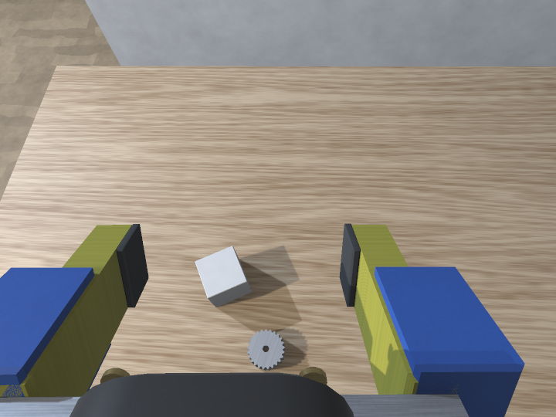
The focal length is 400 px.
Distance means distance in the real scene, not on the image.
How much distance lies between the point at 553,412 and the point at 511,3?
2.061 ft

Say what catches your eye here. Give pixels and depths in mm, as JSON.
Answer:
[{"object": "block", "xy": [223, 276], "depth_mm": 414}, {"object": "gear", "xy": [259, 348], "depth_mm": 403}]

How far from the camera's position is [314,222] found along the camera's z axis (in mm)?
482

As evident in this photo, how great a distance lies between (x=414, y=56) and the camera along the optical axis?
78.5 cm

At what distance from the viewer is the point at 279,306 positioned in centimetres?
44.0

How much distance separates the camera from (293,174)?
0.51 metres

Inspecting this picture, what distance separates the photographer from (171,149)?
54.3cm

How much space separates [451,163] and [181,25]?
21.87 inches

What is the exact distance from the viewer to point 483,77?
564mm

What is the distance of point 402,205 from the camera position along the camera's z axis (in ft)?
1.59

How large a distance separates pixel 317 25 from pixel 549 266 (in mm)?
548

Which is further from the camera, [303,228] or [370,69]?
[370,69]

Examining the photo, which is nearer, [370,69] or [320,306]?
[320,306]

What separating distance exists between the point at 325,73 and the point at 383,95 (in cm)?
9.1

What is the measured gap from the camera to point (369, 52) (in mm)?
782

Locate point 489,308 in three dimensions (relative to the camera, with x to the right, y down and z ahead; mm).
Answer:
(226, 107, 425)

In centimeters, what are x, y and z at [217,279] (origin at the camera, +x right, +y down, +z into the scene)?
(-6.3, 7.4, 41.3)

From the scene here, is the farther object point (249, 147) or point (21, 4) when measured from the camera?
point (21, 4)
